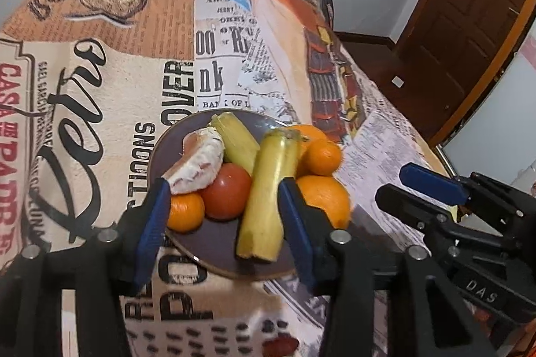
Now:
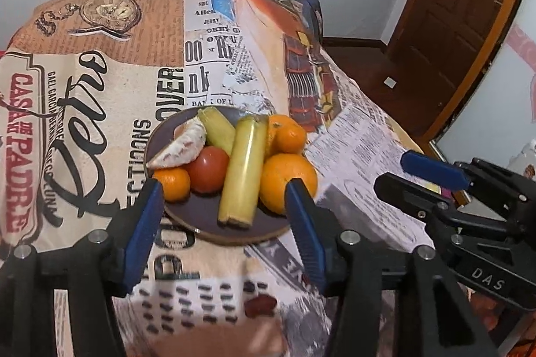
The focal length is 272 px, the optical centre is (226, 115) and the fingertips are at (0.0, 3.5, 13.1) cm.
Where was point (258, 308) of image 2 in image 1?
[277, 349]
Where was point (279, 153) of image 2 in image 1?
[310, 175]
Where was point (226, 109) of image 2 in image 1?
[243, 114]
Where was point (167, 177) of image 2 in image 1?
[178, 205]
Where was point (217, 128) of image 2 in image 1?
[236, 140]
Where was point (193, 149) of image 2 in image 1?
[210, 172]
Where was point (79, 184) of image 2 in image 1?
[70, 202]
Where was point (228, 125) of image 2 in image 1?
[249, 137]
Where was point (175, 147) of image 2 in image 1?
[188, 170]
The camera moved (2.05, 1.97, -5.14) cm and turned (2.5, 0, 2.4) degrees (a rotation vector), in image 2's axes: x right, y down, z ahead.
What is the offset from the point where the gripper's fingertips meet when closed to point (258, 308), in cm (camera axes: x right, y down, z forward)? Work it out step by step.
Same point in image 1: (277, 349)
Lens distortion: too large to triangulate
Depth by eye ≈ 18.8 cm
Right of the camera ≈ 2.8 cm
Down from the camera ≈ 16.5 cm
Offset = (right, down, depth) − fingertips = (2.8, 16.5, 18.8) − (0.0, 3.5, 13.1) = (2.8, 13.0, 5.7) cm
Between the fingers? no
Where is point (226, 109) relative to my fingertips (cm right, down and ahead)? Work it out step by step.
Same point in image 1: (243, 114)
Lens distortion: small
Corrected for the turn = (243, 114) rotated by (-2.5, 0, -2.4) degrees = (243, 125)
Parallax in x = 243 − 226 = 17 px
Pixels from centre = 243 − 226 = 17 px
Depth = (focal length × move right − pixels from centre × move ahead) / parallax = (272 × 2.05 − 17 × (-5.14)) / 17 = (557.6 − (-87.38)) / 17 = 644.98 / 17 = 37.9 cm
Right of the camera = (x − centre x) × depth / focal length = (226 − 226) × 37.9 / 272 = 0.0 cm
Down from the camera = (y − centre y) × depth / focal length = (109 − 115) × 37.9 / 272 = -0.8 cm
Offset = (right, down, depth) − fingertips = (0.0, -0.8, 37.9) − (0.0, 3.5, 13.1) = (0.0, -4.3, 24.8) cm
Between the fingers? no
